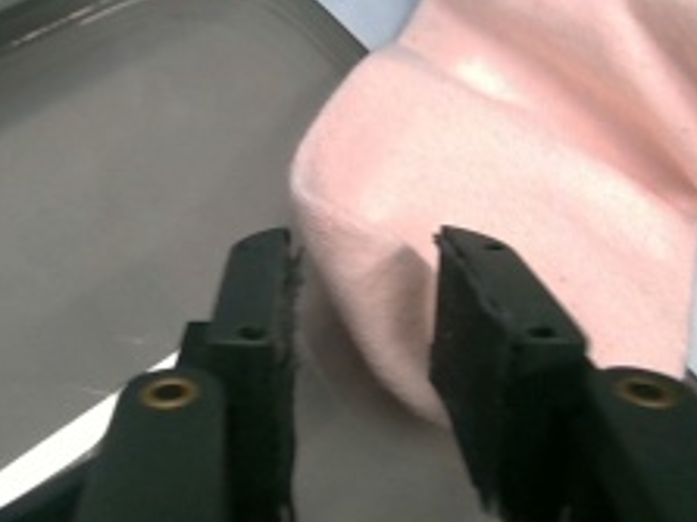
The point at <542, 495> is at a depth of 8 cm.
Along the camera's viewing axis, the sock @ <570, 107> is 14 cm out.
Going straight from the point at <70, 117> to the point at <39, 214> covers 2 cm.
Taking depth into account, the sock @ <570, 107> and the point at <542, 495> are 9 cm apart.
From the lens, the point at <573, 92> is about 14 cm away.
